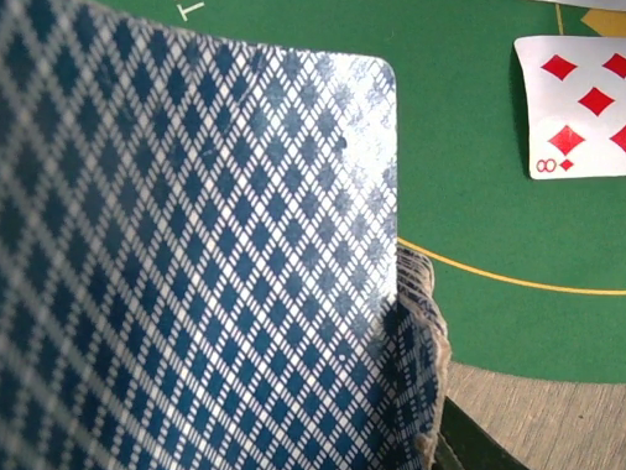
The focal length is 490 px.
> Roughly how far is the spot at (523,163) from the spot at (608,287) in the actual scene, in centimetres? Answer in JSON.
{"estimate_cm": 6.1}
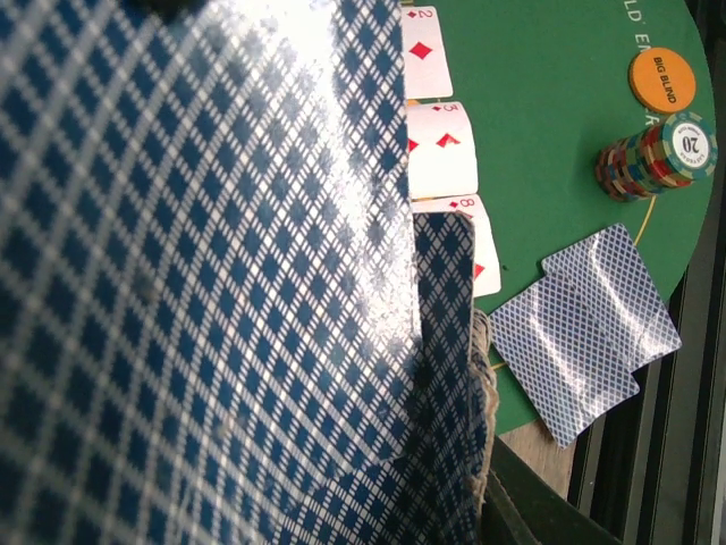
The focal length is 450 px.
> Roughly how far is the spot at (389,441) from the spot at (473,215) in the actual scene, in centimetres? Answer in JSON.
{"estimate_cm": 21.1}
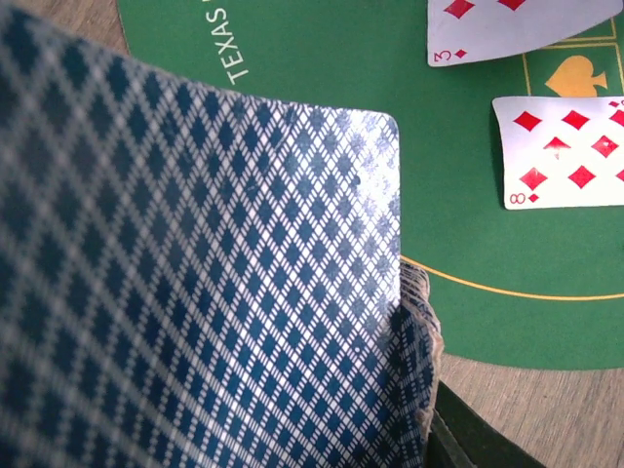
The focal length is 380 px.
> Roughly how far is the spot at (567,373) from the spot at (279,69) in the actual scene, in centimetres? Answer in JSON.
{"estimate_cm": 21.6}
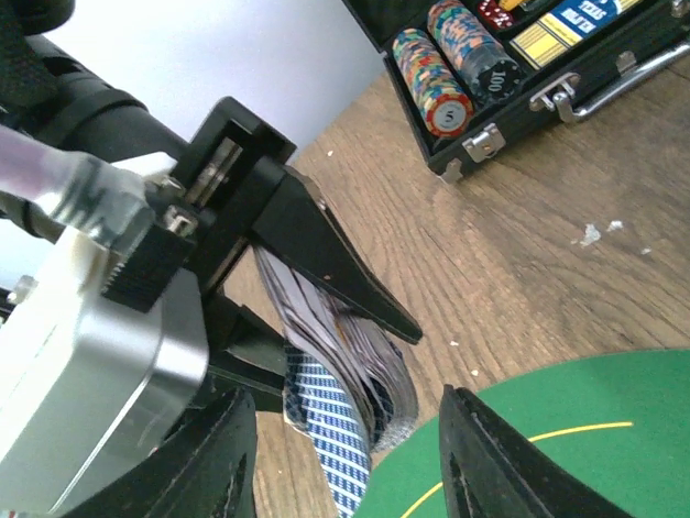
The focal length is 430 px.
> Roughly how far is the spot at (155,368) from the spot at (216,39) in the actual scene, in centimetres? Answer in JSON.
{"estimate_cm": 54.0}
